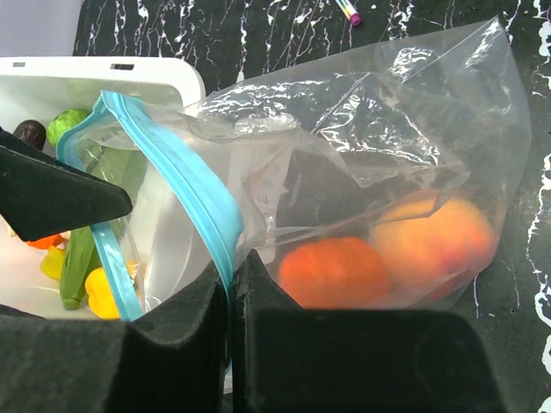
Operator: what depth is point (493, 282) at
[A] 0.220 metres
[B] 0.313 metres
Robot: B
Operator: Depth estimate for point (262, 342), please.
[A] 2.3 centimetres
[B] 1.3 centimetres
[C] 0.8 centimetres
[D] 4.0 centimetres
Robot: D
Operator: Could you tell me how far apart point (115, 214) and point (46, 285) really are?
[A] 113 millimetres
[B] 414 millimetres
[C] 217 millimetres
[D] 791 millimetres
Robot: B
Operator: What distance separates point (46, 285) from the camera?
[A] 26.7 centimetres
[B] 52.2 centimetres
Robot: B
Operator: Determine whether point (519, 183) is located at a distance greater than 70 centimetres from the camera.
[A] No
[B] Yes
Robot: A
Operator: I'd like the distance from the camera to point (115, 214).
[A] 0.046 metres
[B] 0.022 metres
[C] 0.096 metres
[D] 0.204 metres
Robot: D
